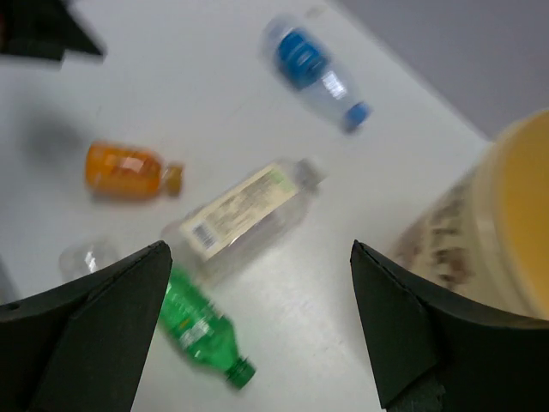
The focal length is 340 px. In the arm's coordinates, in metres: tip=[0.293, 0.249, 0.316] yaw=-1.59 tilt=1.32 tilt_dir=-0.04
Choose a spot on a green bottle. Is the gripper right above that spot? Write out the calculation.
Green bottle: at (202, 330)
Where the gripper would land: (249, 324)
Offset right in the image ≈ -0.051 m
Offset up in the image ≈ -0.014 m
Image right, in the arm's axes = (cos(yaw), sin(yaw)) = (cos(-1.59), sin(-1.59)) = (-0.019, -1.000)
Image up, in the arm's axes = (-sin(yaw), cos(yaw)) = (1.000, -0.019)
Move = offset right × image right + offset up × image up = -0.051 × (-0.019, -1.000) + (-0.014) × (1.000, -0.019) = (-0.013, 0.051) m
Target = tip + move = (0.293, 0.249) + (-0.013, 0.051) = (0.280, 0.300) m
Length of the move = √((-0.013)² + 0.051²) = 0.053 m
Lined up (within 0.02 m)? 0.053 ≥ 0.02, so no
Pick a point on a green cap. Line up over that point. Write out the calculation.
Green cap: at (241, 372)
Where the gripper would land: (249, 324)
Offset right in the image ≈ -0.006 m
Offset up in the image ≈ -0.056 m
Image right, in the arm's axes = (cos(yaw), sin(yaw)) = (cos(-1.59), sin(-1.59)) = (-0.019, -1.000)
Image up, in the arm's axes = (-sin(yaw), cos(yaw)) = (1.000, -0.019)
Move = offset right × image right + offset up × image up = -0.006 × (-0.019, -1.000) + (-0.056) × (1.000, -0.019) = (-0.056, 0.007) m
Target = tip + move = (0.293, 0.249) + (-0.056, 0.007) = (0.237, 0.256) m
Length of the move = √((-0.056)² + 0.007²) = 0.056 m
Lined up before the move (within 0.02 m)? 0.056 ≥ 0.02, so no
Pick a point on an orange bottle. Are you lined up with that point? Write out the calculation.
Orange bottle: at (118, 171)
Where the gripper would land: (249, 324)
Offset right in the image ≈ -0.171 m
Offset up in the image ≈ 0.172 m
Image right, in the arm's axes = (cos(yaw), sin(yaw)) = (cos(-1.59), sin(-1.59)) = (-0.019, -1.000)
Image up, in the arm's axes = (-sin(yaw), cos(yaw)) = (1.000, -0.019)
Move = offset right × image right + offset up × image up = -0.171 × (-0.019, -1.000) + 0.172 × (1.000, -0.019) = (0.175, 0.168) m
Target = tip + move = (0.293, 0.249) + (0.175, 0.168) = (0.468, 0.417) m
Length of the move = √(0.175² + 0.168²) = 0.243 m
Lined up (within 0.02 m)? 0.243 ≥ 0.02, so no
